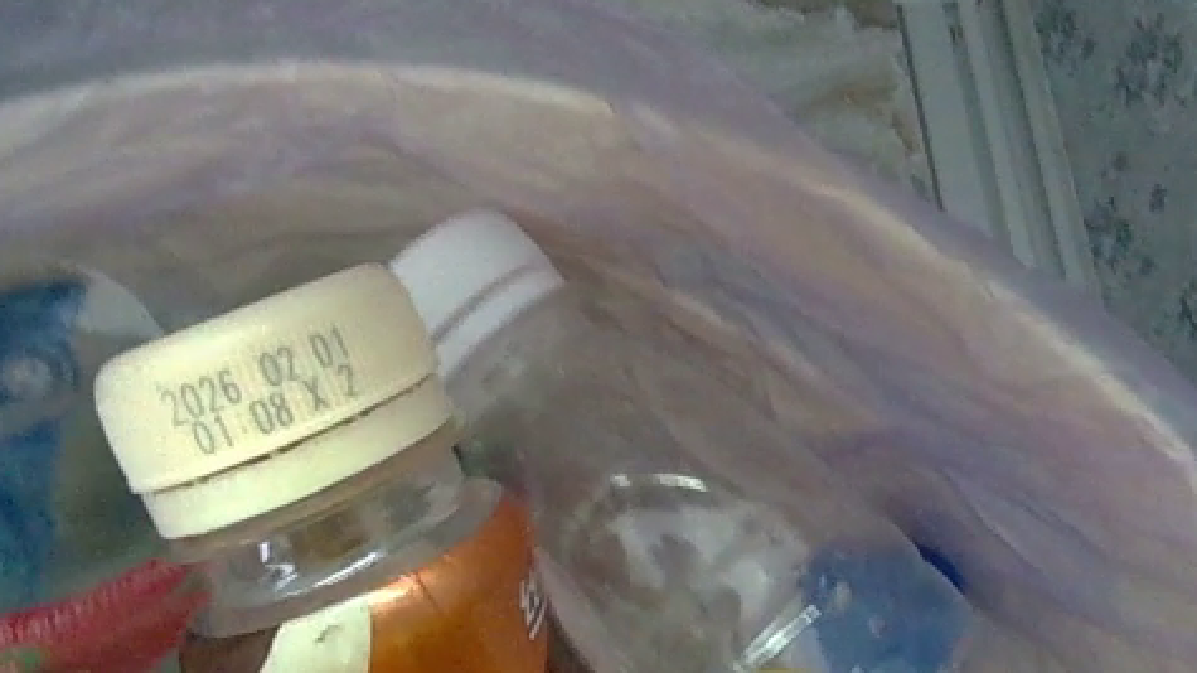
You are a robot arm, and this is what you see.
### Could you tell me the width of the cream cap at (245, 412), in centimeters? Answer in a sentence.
The cream cap at (245, 412) measures 1.9 cm across.

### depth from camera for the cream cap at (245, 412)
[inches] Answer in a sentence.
The cream cap at (245, 412) is at a depth of 3.6 in.

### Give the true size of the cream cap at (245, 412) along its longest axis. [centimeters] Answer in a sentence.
A ruler laid along the cream cap at (245, 412) would read about 3.2 cm.

